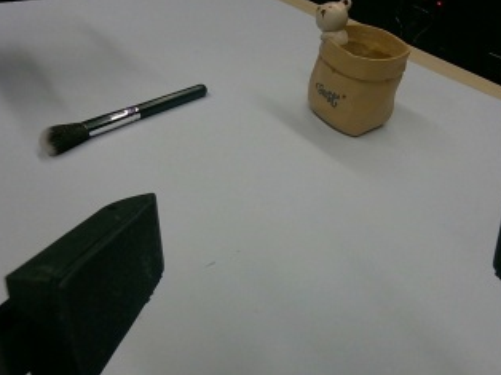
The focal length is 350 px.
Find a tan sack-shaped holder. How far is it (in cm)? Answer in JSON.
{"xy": [358, 71], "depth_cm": 28.0}
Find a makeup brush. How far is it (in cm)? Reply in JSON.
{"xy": [64, 136], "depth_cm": 26.9}
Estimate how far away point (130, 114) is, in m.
0.305
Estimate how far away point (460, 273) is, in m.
0.226
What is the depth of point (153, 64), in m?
0.390
